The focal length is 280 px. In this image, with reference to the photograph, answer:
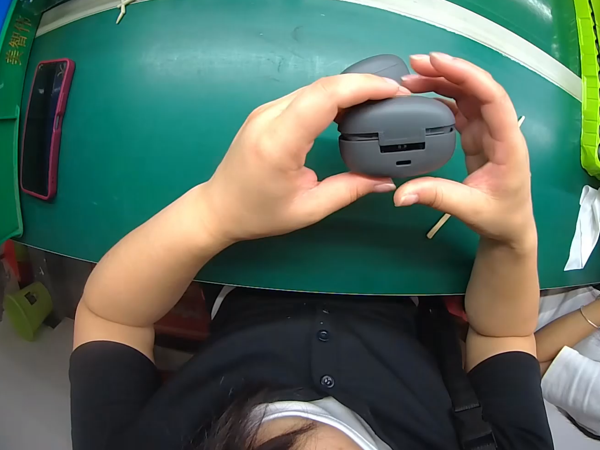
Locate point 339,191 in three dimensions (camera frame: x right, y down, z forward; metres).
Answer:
(0.023, -0.020, 0.166)

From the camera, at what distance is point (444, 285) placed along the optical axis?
29.6 cm

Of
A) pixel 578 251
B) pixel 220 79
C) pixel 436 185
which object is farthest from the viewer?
pixel 578 251

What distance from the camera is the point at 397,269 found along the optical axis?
0.286m

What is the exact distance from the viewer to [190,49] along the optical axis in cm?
21.7

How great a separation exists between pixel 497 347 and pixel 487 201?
206mm

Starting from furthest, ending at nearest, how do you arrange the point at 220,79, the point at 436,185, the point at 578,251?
the point at 578,251 → the point at 220,79 → the point at 436,185

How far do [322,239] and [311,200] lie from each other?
0.113m

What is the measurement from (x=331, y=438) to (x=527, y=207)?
22.4 cm

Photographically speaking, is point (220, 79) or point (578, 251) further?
point (578, 251)

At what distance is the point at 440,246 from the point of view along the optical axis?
276 mm

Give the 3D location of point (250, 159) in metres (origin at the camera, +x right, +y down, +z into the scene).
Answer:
(-0.025, -0.033, 0.138)

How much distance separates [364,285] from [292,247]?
0.295 feet

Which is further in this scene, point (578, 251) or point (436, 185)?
point (578, 251)

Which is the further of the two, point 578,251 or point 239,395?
point 578,251

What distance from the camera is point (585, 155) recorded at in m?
0.234

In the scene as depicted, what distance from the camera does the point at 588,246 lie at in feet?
0.933

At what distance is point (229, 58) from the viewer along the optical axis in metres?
0.222

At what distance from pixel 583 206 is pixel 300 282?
0.441 metres

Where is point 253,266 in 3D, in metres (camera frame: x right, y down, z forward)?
(-0.047, 0.041, 0.280)

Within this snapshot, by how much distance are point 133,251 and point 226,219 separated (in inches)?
3.72

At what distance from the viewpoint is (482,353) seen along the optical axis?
0.251 meters

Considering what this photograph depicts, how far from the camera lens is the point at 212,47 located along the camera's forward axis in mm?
218
